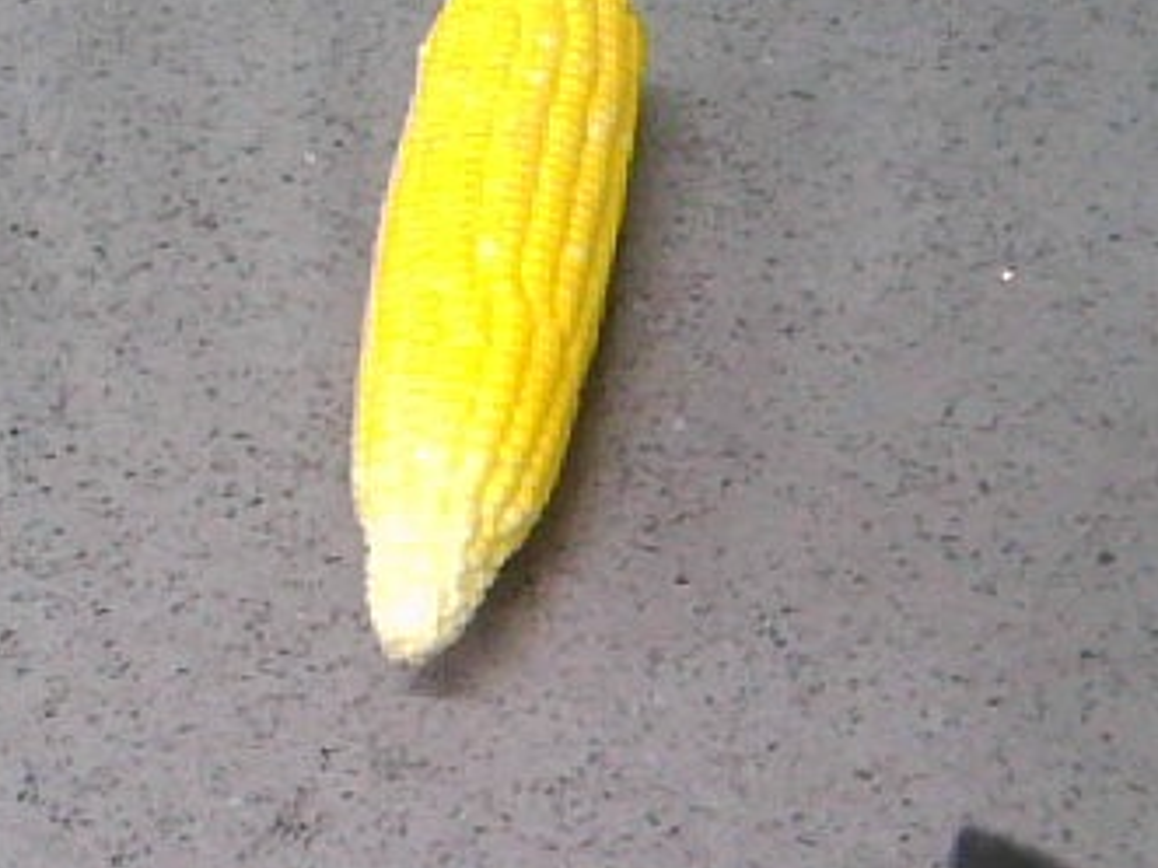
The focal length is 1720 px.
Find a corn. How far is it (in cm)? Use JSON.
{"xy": [491, 267], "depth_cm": 33.6}
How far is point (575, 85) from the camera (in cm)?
36.7
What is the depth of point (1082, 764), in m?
0.31
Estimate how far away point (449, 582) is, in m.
0.31
